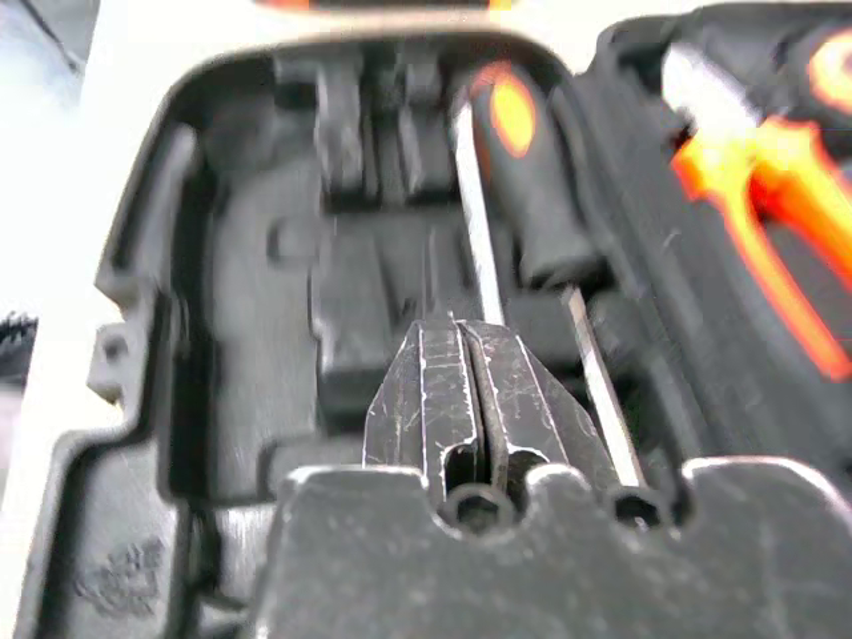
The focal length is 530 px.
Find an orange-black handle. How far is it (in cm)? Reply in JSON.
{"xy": [522, 165], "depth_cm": 16.0}
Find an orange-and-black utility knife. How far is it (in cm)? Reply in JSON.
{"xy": [755, 167], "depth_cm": 15.9}
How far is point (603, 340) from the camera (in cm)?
13.4
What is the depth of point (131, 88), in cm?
22.6
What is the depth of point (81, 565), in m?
0.104
